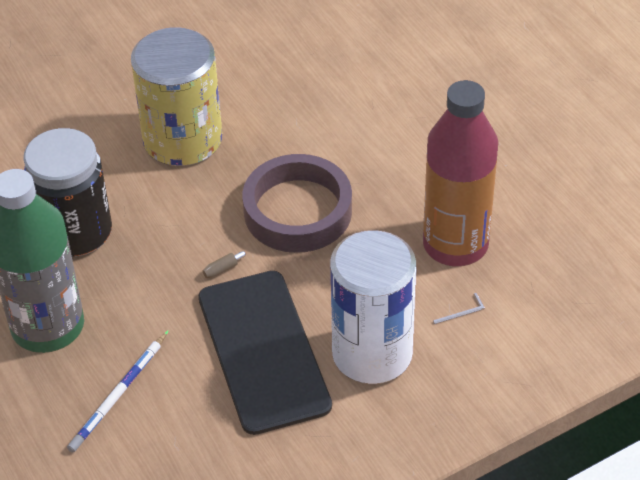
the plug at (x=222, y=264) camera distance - 4.5 feet
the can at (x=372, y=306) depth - 4.0 feet
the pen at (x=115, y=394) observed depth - 4.2 feet
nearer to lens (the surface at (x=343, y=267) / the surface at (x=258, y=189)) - The surface at (x=343, y=267)
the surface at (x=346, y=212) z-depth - 4.6 feet
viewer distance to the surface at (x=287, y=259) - 4.6 feet
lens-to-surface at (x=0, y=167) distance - 4.8 feet
